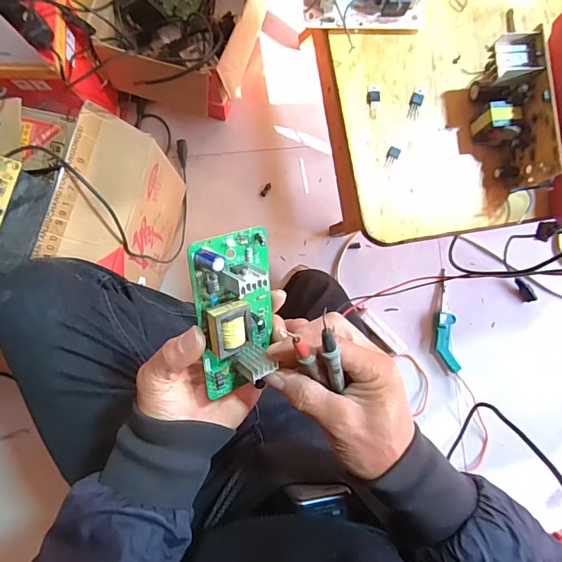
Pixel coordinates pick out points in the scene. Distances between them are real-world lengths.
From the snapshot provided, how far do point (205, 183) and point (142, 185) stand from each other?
11.47 inches

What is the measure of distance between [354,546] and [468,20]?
0.448 metres

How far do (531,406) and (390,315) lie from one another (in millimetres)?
374

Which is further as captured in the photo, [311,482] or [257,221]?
[257,221]

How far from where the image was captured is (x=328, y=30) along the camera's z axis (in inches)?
14.50

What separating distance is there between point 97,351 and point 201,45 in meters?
0.688

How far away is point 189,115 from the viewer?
0.928 meters

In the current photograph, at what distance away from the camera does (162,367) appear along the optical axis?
0.978ft

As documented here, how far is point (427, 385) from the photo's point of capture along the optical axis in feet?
2.923

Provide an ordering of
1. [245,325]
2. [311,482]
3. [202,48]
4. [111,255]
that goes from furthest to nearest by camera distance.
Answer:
[202,48], [111,255], [311,482], [245,325]

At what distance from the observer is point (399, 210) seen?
14.40 inches

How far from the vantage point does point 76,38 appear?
719mm

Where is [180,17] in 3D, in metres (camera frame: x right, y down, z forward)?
(-0.214, -0.564, 0.874)

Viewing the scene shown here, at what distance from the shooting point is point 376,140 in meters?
0.370

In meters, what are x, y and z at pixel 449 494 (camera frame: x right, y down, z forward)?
(0.122, 0.155, 0.297)

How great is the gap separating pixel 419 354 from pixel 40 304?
741 millimetres

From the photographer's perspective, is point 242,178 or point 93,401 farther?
point 242,178

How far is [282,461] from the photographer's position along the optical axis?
397mm

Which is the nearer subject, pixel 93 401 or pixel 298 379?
pixel 298 379

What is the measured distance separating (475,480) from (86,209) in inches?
22.02

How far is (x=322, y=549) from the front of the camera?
28.7 cm

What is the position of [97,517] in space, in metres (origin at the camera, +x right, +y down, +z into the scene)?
(-0.131, 0.169, 0.293)

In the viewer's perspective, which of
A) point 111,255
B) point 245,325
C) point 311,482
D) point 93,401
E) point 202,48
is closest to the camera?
point 245,325
